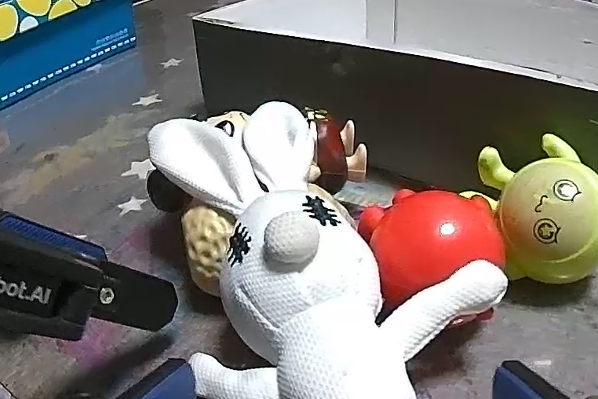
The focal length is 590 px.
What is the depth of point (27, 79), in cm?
48.6
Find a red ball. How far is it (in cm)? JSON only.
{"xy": [428, 234], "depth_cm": 20.2}
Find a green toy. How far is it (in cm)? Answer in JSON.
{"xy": [555, 210], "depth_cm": 21.1}
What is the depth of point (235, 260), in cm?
19.1
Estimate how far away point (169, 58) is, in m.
0.539
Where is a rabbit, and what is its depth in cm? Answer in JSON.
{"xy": [302, 298], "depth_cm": 17.6}
